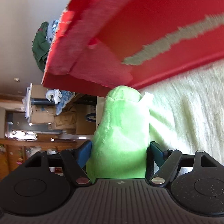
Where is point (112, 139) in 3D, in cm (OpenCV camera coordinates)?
(0.0, 2.4, 11.2)

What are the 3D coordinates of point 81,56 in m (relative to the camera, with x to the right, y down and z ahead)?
(-0.028, -0.049, 0.105)

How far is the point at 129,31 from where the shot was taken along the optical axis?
0.076 m

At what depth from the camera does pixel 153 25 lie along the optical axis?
6.9 centimetres

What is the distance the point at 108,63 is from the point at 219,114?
0.398 feet

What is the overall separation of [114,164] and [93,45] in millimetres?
101

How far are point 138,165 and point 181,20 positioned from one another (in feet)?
0.397

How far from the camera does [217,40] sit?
0.066m

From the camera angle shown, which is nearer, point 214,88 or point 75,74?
point 214,88

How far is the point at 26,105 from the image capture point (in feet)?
3.415

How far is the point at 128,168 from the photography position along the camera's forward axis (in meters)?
0.105

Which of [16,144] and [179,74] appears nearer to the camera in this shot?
[179,74]

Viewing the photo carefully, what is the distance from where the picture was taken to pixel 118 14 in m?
0.061

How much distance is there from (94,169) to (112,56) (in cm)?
10.3

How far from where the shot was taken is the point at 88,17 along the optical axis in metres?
0.063

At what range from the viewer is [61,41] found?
0.083m

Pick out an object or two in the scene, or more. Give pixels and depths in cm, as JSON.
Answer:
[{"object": "cream cloth", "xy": [207, 112], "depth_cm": 10.4}, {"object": "plush", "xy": [121, 137], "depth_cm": 11.3}, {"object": "red box", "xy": [138, 42], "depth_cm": 8.9}]

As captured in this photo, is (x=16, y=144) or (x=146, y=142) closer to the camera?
(x=146, y=142)
